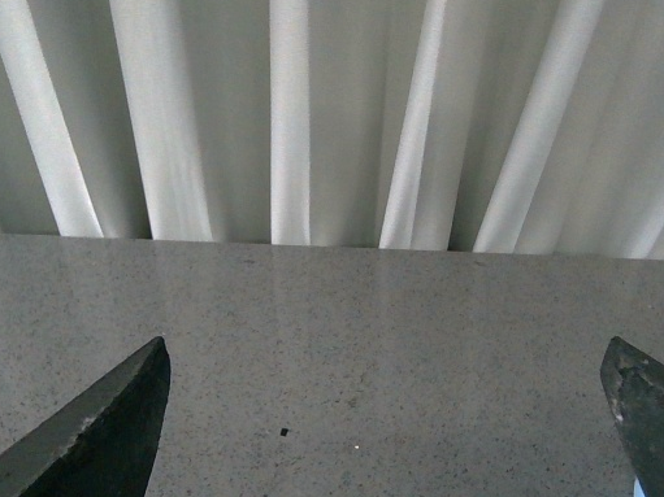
The z-distance from the camera to the surface at 424,392 is 457 mm.
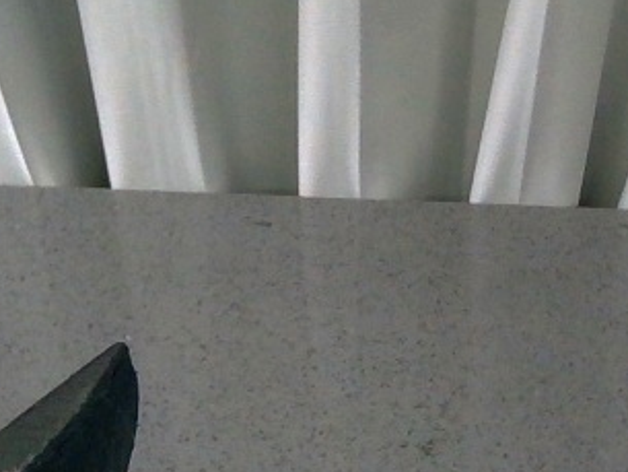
The z-distance from the camera to the surface at 445,87 is 616 mm.
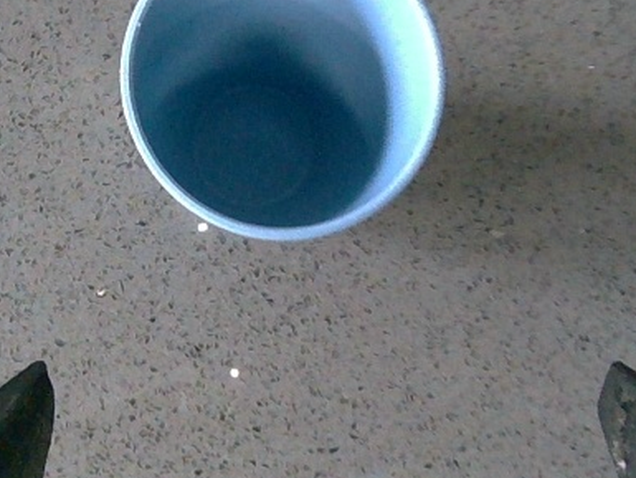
The z-distance from the camera to the surface at 496,171 is 278 mm.
